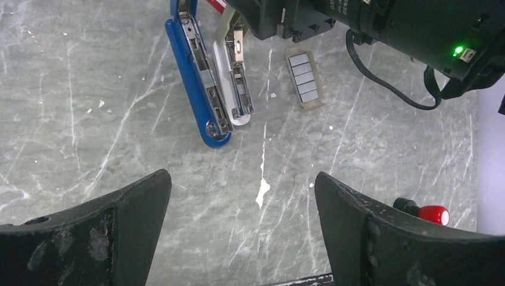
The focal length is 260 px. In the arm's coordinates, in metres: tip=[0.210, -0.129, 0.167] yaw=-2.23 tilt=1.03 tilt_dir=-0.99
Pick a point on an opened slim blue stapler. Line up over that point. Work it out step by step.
Opened slim blue stapler: at (196, 89)
Going straight down, the gripper lands at: (178, 166)
Gap right in the picture ≈ 0.013 m
Gap up in the picture ≈ 0.086 m
Picture right, in the arm's axes = (cos(yaw), sin(yaw)) = (cos(-2.23), sin(-2.23)) = (-0.612, -0.790)
Picture up, in the arm's axes = (-sin(yaw), cos(yaw)) = (0.790, -0.612)
Move = gap right × picture right + gap up × picture up = 0.013 × (-0.612, -0.790) + 0.086 × (0.790, -0.612) = (0.060, -0.063) m
Goal = tip + move = (0.210, -0.129) + (0.060, -0.063) = (0.270, -0.192) m
Length of the move = √(0.060² + (-0.063)²) = 0.087 m
Already lined up (within 0.02 m)? 0.087 ≥ 0.02, so no
